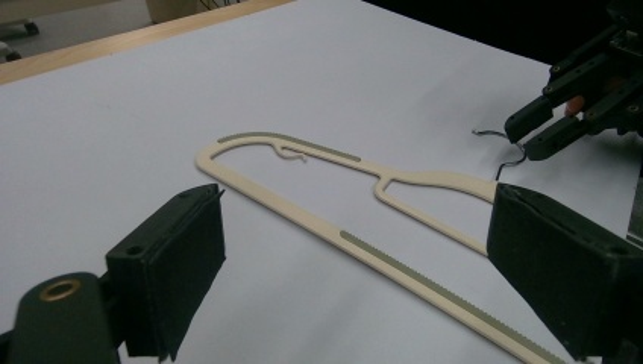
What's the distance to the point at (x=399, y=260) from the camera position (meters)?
0.21 meters

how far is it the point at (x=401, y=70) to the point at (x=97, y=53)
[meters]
0.38 meters

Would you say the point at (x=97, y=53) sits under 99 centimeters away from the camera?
yes

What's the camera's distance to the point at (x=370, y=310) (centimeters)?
19 centimeters

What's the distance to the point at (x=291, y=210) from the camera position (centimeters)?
23 centimeters

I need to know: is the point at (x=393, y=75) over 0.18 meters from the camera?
yes

